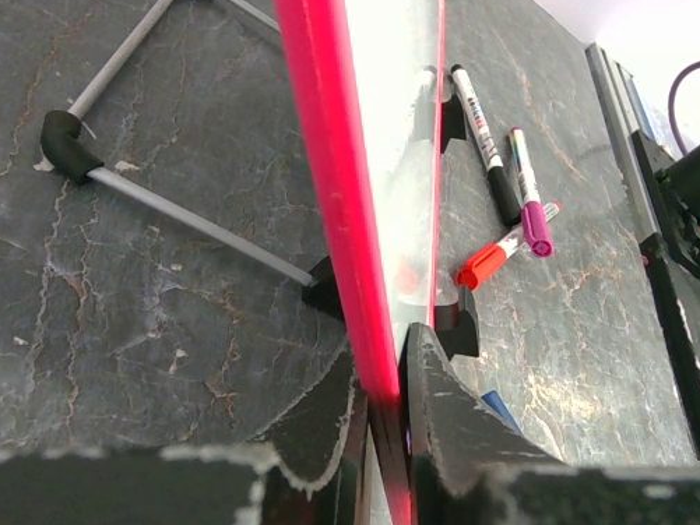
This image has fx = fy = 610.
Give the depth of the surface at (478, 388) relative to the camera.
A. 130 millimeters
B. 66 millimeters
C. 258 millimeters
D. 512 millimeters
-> C
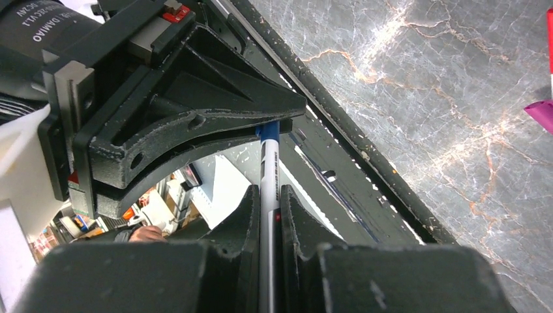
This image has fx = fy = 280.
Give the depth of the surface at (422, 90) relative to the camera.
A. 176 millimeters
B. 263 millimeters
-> B
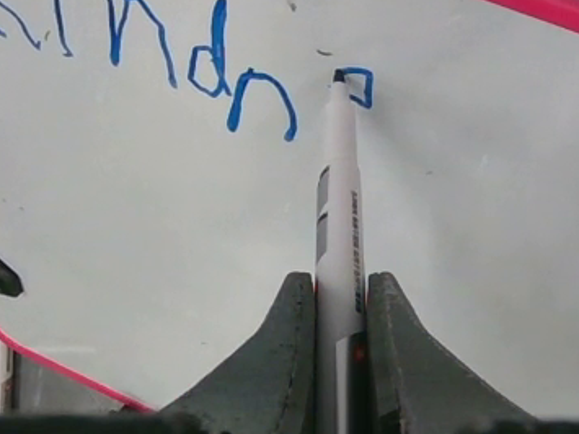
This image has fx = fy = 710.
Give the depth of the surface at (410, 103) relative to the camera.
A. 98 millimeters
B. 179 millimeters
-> B
